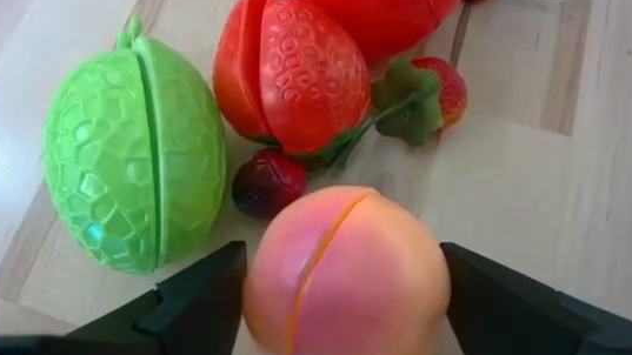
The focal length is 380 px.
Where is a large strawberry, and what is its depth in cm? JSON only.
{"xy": [299, 76], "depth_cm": 10.3}
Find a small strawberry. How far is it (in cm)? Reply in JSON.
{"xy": [436, 92], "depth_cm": 11.8}
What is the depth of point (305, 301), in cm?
8.5
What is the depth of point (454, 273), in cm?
9.4
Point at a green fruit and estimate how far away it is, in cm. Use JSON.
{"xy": [135, 163], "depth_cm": 9.3}
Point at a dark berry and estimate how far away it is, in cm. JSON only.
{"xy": [267, 182], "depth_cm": 11.1}
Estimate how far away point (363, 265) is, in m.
0.086
